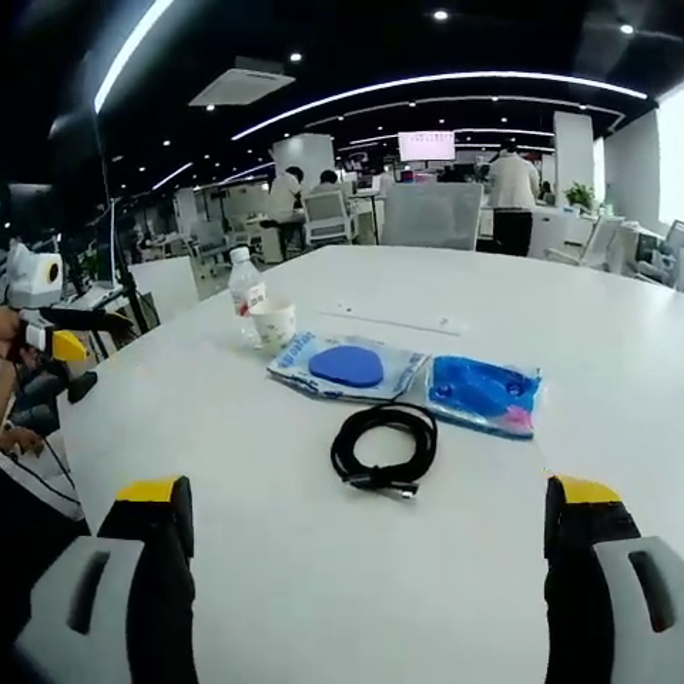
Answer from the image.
[request] Rotate this picture by 180°. Which side is the blue tissue packet at pixel (x=486, y=398) on relative to the paper cup, right or left? Answer in JSON.
[reply] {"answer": "left"}
[request] From the camera's view, would pushing the blue tissue packet at pixel (x=486, y=398) on its left side make it slide toward the paper cup? Answer in JSON.
[reply] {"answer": "no"}
